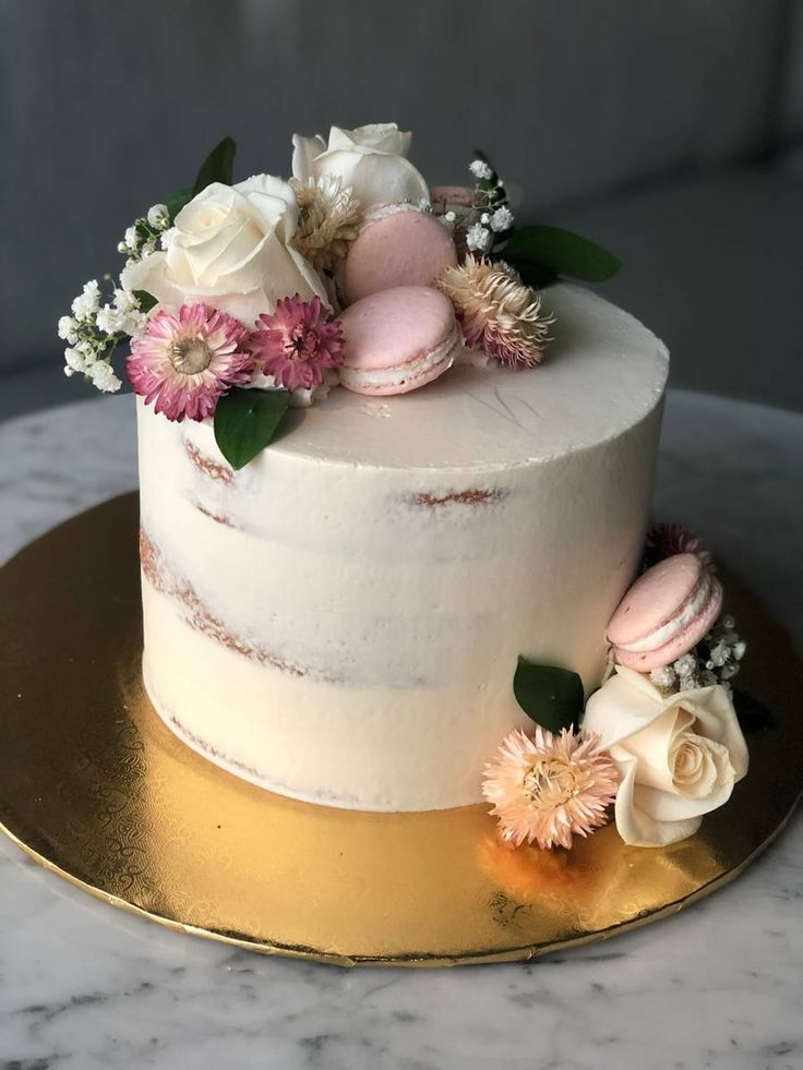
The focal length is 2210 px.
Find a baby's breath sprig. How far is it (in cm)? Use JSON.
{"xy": [488, 208], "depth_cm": 78.2}
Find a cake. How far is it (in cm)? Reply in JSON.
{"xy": [409, 506], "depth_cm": 69.5}
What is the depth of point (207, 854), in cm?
72.0
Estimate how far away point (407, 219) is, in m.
0.745
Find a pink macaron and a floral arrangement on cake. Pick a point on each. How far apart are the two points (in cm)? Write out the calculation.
Pink macaron: at (397, 340), depth ≈ 71.6 cm
Floral arrangement on cake: at (315, 285), depth ≈ 71.4 cm
Gap in the image plane ≈ 3.2 cm
Depth gap = 71.6 - 71.4 = 0.2 cm
Total distance = √(gap in the image plane² + depth gap²) = √(3.2² + 0.2²) = 3.2 cm
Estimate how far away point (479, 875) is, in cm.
72.0
